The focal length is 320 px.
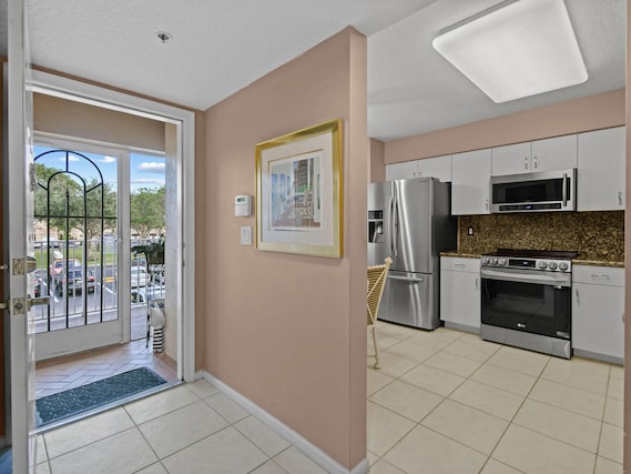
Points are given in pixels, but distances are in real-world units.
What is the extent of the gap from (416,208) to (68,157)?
12.4 ft

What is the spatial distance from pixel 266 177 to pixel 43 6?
133cm

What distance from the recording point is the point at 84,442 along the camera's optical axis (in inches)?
77.5

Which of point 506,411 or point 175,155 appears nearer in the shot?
point 506,411

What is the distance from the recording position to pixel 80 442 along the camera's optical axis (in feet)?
6.46

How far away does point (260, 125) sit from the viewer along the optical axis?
221cm

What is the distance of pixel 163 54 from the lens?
1918 millimetres

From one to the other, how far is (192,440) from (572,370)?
317cm

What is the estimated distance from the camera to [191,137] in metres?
2.70

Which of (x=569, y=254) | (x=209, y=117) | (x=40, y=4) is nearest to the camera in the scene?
(x=40, y=4)

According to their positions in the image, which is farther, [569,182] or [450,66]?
[569,182]

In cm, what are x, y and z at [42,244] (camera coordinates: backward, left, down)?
(-311, 261, 7)

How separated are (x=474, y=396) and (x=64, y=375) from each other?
134 inches

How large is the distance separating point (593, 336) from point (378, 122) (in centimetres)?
306

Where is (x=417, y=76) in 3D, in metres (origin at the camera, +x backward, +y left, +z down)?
(-2.57, -0.83, -1.31)

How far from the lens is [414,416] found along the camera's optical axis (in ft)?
7.10

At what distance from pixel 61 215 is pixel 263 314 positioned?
8.22 feet

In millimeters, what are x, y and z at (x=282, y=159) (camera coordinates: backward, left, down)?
(-2012, 208, -490)

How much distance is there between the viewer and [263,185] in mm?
2177

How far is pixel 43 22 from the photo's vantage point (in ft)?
5.38

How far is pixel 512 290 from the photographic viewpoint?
3340mm

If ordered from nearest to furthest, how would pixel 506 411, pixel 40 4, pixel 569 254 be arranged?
pixel 40 4 < pixel 506 411 < pixel 569 254
